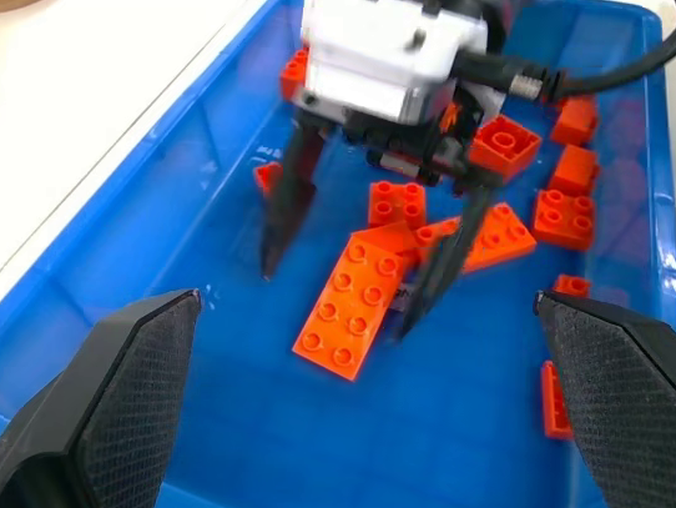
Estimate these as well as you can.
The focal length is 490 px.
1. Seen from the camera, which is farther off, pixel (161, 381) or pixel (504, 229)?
Pixel (504, 229).
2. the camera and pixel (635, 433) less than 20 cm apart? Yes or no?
Yes.
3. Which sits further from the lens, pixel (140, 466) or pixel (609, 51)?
Pixel (609, 51).
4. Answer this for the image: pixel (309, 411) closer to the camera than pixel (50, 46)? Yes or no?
Yes.
